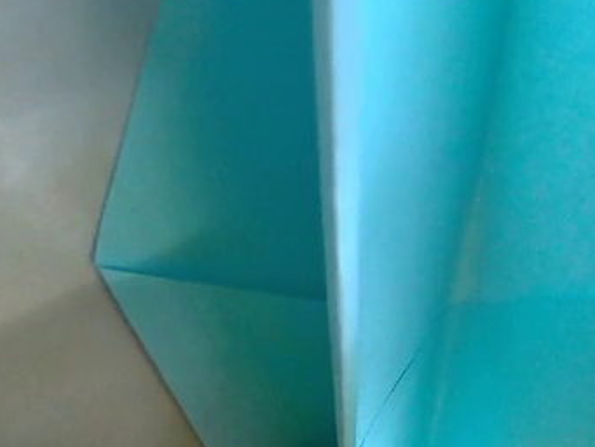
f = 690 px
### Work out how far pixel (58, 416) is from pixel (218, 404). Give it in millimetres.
approximately 18 millimetres

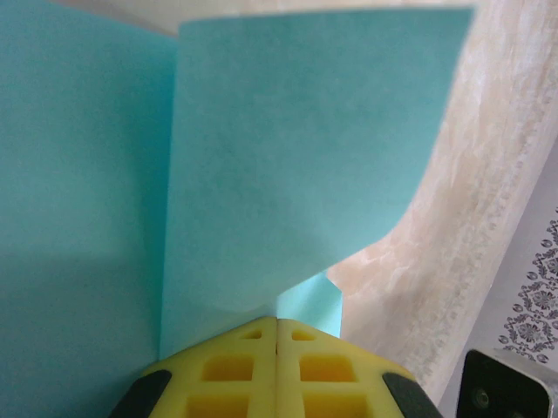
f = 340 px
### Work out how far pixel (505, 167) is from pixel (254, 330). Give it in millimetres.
approximately 290 millimetres

